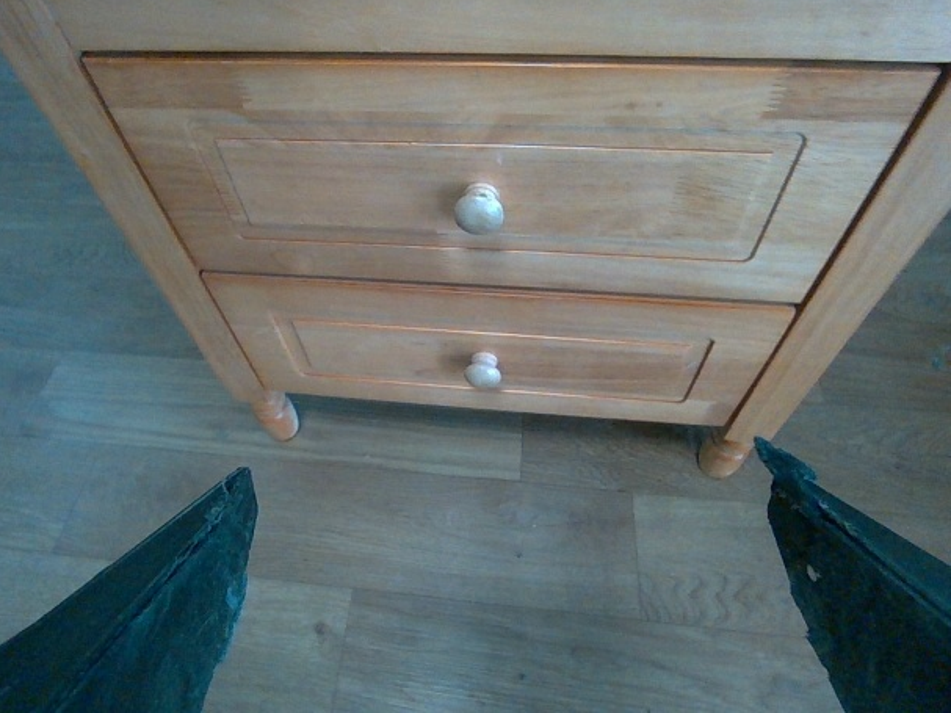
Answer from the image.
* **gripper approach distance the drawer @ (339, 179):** 9.8 inches
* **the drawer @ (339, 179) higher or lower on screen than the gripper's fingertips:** higher
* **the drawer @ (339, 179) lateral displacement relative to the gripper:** left by 2.6 inches
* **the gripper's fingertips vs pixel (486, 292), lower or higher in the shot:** lower
